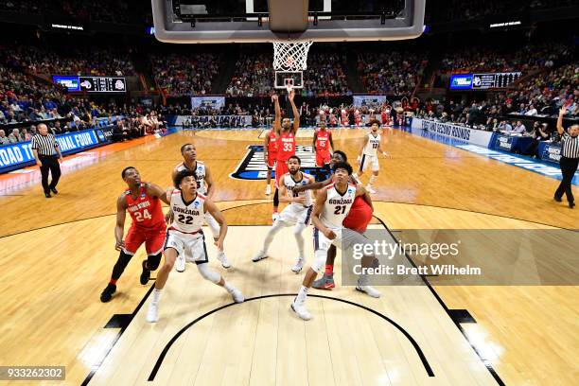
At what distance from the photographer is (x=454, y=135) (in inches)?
866

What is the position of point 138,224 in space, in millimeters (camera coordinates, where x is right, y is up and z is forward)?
(-1988, -418, 5129)

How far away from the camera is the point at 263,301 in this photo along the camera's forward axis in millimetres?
5141

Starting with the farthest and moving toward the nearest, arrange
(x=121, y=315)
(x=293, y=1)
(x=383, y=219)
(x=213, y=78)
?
1. (x=213, y=78)
2. (x=383, y=219)
3. (x=293, y=1)
4. (x=121, y=315)

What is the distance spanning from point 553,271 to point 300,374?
452cm

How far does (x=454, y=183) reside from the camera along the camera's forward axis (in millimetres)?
11633

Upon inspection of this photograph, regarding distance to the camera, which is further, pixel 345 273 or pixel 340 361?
pixel 345 273

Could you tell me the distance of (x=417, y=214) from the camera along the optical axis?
865 cm

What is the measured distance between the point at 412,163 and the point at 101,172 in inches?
440

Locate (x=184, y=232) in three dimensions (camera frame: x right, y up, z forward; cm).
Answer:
(-126, -47, 468)

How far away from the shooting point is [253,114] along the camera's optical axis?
99.1ft

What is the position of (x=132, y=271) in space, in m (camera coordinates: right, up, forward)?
(-2.44, -1.23, 6.07)

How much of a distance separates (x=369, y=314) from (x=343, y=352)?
829 millimetres

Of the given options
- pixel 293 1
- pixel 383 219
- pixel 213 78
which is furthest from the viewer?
pixel 213 78

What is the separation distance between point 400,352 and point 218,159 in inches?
500

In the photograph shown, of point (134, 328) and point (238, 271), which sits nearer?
point (134, 328)

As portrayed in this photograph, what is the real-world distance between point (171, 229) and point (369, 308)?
266 cm

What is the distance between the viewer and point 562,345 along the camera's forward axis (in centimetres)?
422

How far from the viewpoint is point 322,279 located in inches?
217

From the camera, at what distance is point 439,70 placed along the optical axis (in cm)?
3388

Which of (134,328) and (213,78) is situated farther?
(213,78)

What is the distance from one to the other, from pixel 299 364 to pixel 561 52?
29.8m

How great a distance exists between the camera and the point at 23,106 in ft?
65.9
